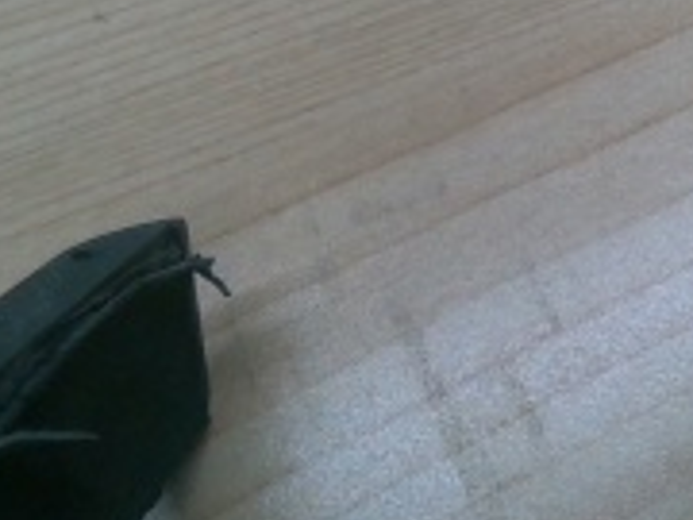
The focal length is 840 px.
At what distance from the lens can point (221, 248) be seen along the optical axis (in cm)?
11.4

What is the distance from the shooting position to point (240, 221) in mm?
115

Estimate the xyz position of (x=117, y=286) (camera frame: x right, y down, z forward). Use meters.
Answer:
(-0.020, 0.002, 0.080)

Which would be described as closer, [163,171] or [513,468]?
[513,468]

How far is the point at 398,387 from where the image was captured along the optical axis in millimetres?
102

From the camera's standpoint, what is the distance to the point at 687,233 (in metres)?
0.102

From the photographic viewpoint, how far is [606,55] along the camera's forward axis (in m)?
0.113

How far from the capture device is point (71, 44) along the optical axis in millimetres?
131

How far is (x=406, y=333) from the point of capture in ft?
0.342

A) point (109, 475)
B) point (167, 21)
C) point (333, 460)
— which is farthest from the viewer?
point (167, 21)

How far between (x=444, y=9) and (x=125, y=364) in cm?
7.0

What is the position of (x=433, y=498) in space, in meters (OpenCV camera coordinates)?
(0.010, 0.027, 0.096)

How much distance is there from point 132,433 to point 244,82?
5.8cm

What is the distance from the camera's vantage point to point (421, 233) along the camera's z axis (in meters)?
0.109

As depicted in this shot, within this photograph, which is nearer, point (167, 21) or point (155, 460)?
point (155, 460)

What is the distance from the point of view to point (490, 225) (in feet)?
0.352

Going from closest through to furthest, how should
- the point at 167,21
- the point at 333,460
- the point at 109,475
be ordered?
the point at 109,475
the point at 333,460
the point at 167,21

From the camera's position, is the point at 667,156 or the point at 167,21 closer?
the point at 667,156

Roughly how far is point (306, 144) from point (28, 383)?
0.057 meters

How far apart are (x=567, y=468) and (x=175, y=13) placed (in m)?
0.086

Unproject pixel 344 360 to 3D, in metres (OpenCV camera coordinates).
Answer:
(0.000, 0.012, 0.105)

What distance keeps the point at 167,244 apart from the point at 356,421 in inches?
1.22

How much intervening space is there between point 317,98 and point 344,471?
5.1 centimetres
